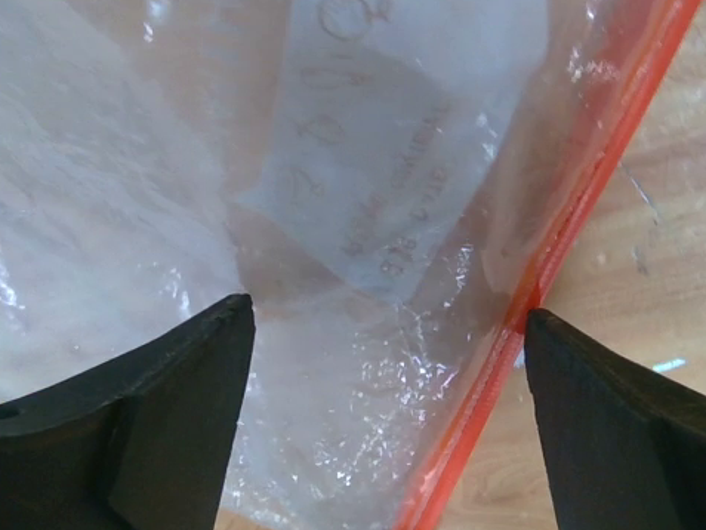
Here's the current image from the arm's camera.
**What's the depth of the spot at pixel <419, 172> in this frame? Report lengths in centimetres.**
14.5

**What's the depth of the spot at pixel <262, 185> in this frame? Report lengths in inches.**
6.2

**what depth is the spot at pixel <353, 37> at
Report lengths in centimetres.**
13.4

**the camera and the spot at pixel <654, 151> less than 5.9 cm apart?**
no

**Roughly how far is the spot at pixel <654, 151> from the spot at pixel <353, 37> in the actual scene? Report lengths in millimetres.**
76

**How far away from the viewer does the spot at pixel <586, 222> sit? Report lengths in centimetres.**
14.1

